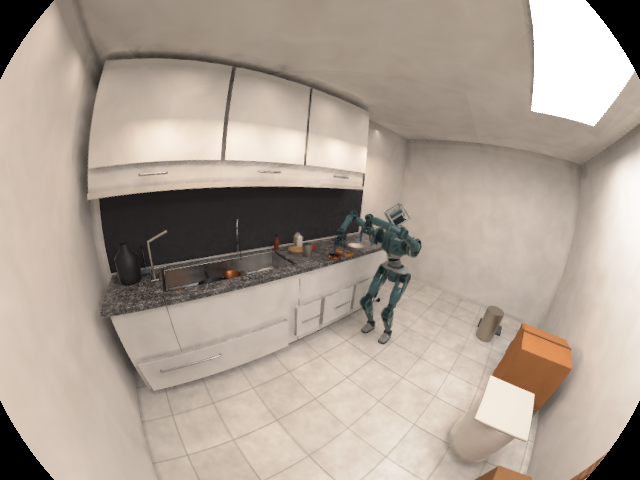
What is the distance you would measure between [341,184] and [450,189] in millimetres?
2115

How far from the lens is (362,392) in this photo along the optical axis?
1.52 m

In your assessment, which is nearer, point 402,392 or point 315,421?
point 315,421

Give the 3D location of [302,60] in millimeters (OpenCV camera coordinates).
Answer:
(-134, -1370, 1245)

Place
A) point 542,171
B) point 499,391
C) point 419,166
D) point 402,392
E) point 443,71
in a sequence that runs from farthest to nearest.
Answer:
1. point 419,166
2. point 542,171
3. point 402,392
4. point 443,71
5. point 499,391

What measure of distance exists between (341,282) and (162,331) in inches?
71.18

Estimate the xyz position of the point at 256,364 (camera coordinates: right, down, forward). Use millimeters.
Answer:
(-603, 1182, 1754)

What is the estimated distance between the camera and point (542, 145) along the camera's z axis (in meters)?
1.50

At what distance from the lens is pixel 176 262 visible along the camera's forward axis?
1626 mm

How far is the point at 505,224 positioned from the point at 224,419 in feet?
13.50

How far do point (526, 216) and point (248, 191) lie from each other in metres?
3.74

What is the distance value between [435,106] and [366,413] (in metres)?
2.96

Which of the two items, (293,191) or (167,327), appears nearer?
(167,327)

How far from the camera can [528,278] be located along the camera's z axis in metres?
2.17

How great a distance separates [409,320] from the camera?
2587 millimetres

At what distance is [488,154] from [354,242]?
259.4cm

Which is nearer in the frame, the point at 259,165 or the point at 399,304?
the point at 259,165

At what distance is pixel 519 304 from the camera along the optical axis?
89.91 inches

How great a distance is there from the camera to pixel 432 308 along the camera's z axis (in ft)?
9.38

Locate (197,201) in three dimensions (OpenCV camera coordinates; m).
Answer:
(-1.048, -0.330, 1.625)

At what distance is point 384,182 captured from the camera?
3338 millimetres

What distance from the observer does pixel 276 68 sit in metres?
1.37

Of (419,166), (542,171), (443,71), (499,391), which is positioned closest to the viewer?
(499,391)
